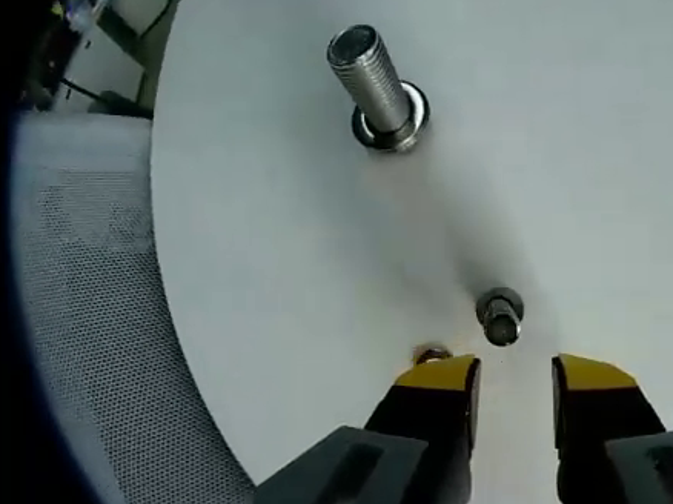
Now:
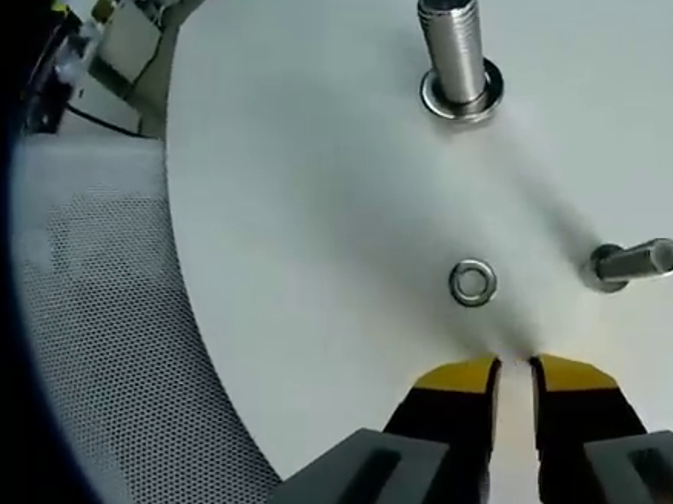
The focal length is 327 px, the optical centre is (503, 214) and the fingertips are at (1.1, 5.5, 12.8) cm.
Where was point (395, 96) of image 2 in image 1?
[339, 114]
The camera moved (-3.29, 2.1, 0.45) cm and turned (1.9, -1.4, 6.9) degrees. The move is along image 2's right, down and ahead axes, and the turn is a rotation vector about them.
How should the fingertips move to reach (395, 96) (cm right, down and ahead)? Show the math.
Same point in image 1: (339, 114)
Lens distortion: too large to triangulate
Depth by eye ≈ 14.6 cm
Right of the camera ≈ -5.3 cm
Down from the camera ≈ -5.8 cm
Offset = (right, down, depth) - fingertips = (-5.3, -5.8, 14.6) - (1.1, 5.5, 12.8) = (-6.4, -11.3, 1.8) cm
Between the fingers? no
